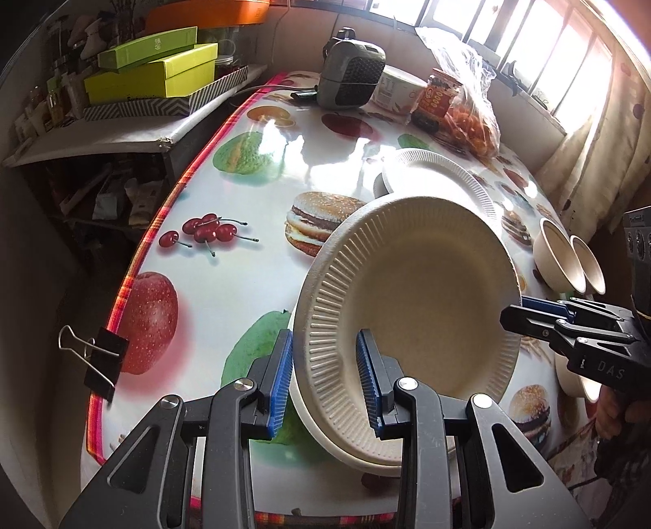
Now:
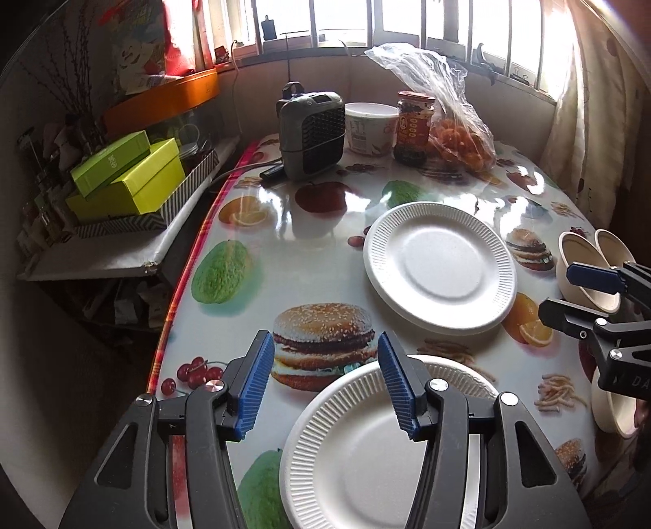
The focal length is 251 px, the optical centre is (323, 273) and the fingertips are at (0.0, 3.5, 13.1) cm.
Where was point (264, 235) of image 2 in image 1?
[290, 137]
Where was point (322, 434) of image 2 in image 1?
[336, 298]
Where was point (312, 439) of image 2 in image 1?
[326, 299]
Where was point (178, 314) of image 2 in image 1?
[193, 178]
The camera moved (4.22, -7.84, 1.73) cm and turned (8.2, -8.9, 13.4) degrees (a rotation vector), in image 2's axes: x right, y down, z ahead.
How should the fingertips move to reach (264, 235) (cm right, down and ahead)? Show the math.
Match in image 1: (290, 137)
Lens distortion: too large to triangulate
Estimated depth ≈ 29.7 cm
Right of the camera ≈ -7.3 cm
Down from the camera ≈ -4.6 cm
From the fingertips = (right, down, depth) - fingertips = (-7.3, -4.6, 29.7) - (0.0, 3.5, 13.1) = (-7.3, -8.1, 16.6) cm
If I closed now, would that point be between the fingertips? no
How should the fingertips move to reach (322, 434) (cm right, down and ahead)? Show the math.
Match in image 1: (336, 298)
Lens distortion: too large to triangulate
Estimated depth ≈ 15.0 cm
Right of the camera ≈ -0.1 cm
Down from the camera ≈ 11.4 cm
From the fingertips = (right, down, depth) - fingertips = (-0.1, 11.4, 15.0) - (0.0, 3.5, 13.1) = (-0.1, 7.9, 1.9) cm
If I closed now, would that point be between the fingertips? no
